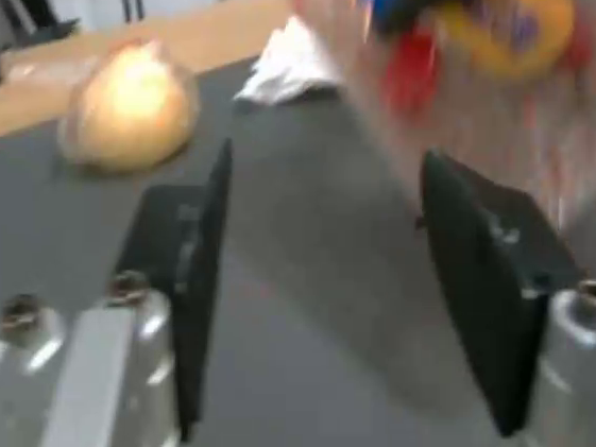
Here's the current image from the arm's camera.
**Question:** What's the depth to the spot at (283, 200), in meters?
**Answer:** Approximately 0.308m

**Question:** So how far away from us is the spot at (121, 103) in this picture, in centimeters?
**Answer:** Approximately 32.8cm

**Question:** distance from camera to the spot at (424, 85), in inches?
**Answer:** Approximately 8.8in

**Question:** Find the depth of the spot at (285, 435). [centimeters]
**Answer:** Approximately 19.0cm

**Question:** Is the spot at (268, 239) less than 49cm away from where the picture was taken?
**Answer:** Yep

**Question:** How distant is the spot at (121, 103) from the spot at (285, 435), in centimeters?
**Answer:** Approximately 21.2cm

